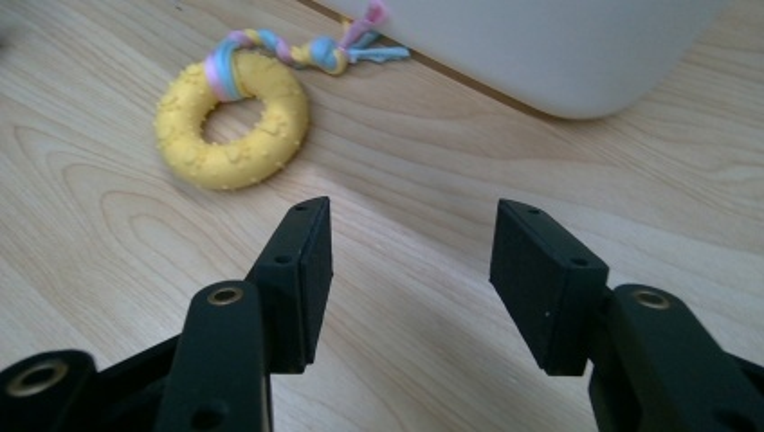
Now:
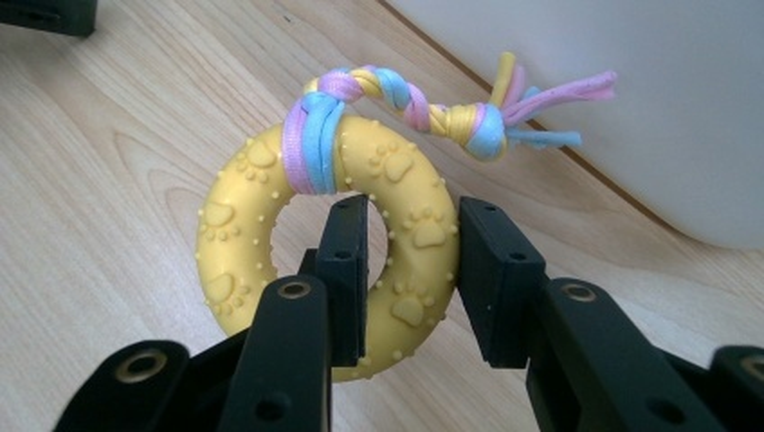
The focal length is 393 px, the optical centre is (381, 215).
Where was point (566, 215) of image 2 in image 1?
[446, 123]
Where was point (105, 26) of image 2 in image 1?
[9, 40]
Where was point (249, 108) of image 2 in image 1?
[144, 86]
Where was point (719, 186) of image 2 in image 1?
[550, 43]
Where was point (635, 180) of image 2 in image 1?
[494, 72]
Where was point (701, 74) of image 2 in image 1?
out of view
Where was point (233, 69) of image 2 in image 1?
[129, 56]
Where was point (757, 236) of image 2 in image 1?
[606, 93]
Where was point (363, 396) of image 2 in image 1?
hidden
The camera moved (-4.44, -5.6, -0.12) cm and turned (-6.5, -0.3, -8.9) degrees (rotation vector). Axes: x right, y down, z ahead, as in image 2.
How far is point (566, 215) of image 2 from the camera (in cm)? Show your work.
Same point in image 1: (446, 123)
Lens distortion: small
Corrected for the turn = (446, 123) rotated by (6.5, 0.3, 8.9) degrees = (468, 86)
Shift in y = 86 − 215 = -129 px
Pixels from centre = 86 − 215 = -129 px
Depth = (focal length × move down − pixels from centre × move ahead) / shift = (393 × (-5.6) − (-129) × (-0.12)) / (-129) = (-2200.8 − 15.48) / (-129) = -2216.28 / (-129) = 17.2 cm
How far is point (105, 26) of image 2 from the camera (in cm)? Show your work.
Same point in image 1: (9, 40)
Lens distortion: small
Corrected for the turn = (9, 40) rotated by (6.5, 0.3, 8.9) degrees = (24, -76)
Shift in y = -76 − 26 = -102 px
Pixels from centre = -76 − 215 = -291 px
Depth = (focal length × move down − pixels from centre × move ahead) / shift = (393 × (-5.6) − (-291) × (-0.12)) / (-102) = (-2200.8 − 34.92) / (-102) = -2235.72 / (-102) = 21.9 cm
